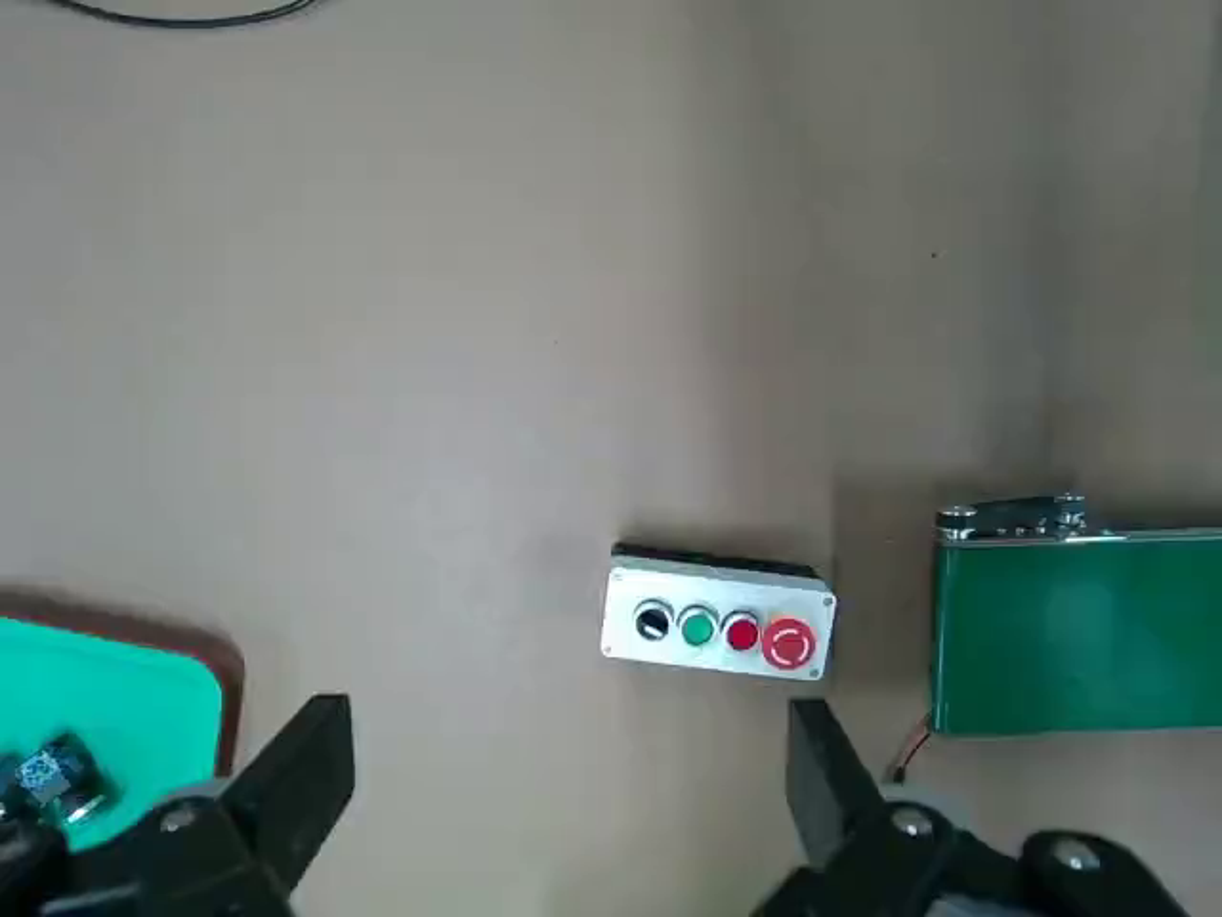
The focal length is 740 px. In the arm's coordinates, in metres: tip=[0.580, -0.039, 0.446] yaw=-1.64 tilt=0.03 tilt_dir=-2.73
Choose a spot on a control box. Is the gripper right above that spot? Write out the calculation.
Control box: pixel (684, 610)
Spot straight below the gripper: (606, 448)
Offset right in the image ≈ 0.058 m
Offset up in the image ≈ -0.113 m
Image right, in the arm's axes = (cos(yaw), sin(yaw)) = (cos(-1.64), sin(-1.64)) = (-0.069, -0.998)
Image up, in the arm's axes = (-sin(yaw), cos(yaw)) = (0.998, -0.069)
Move = offset right · image right + offset up · image up = 0.058 · (-0.069, -0.998) + (-0.113) · (0.998, -0.069) = (-0.117, -0.050) m
Goal = tip + move = (0.580, -0.039) + (-0.117, -0.050) = (0.463, -0.089) m
Length of the move = √((-0.117)² + (-0.050)²) = 0.127 m
Lined up (within 0.02 m)? 0.127 ≥ 0.02, so no
